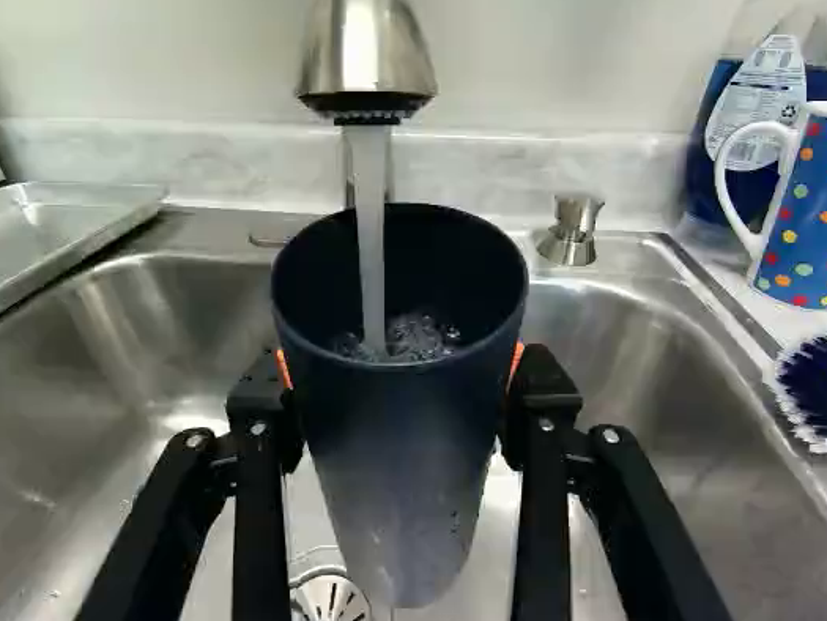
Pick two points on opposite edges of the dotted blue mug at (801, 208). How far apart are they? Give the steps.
Real size ≈ 14.5 cm
Edges: (801, 114), (801, 306)
Size in the image = 306 - 114 = 192 px
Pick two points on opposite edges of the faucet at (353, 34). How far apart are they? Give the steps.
Real size ≈ 4.1 cm
Edges: (303, 53), (414, 12)
Size in the image = sqrt((414 - 303)^2 + (53 - 12)^2) = 118 px
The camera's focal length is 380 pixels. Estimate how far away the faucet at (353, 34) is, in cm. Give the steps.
Depth = focal length * real size / size in the image = 380 * 4.1 / 118 = 13.2 cm
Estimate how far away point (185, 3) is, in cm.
39.2
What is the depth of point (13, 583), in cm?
28.8
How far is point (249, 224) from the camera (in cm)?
42.3
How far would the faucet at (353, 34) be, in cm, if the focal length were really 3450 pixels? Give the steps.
Depth = focal length * real size / size in the image = 3450 * 4.1 / 118 = 119.9 cm
